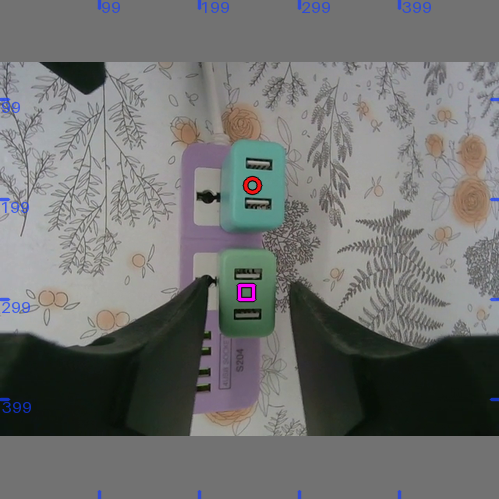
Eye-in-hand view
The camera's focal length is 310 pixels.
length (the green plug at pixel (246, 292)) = 4.0 cm
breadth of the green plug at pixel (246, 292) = 2.6 cm
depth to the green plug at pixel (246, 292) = 13.7 cm
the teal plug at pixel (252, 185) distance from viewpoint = 13.8 cm
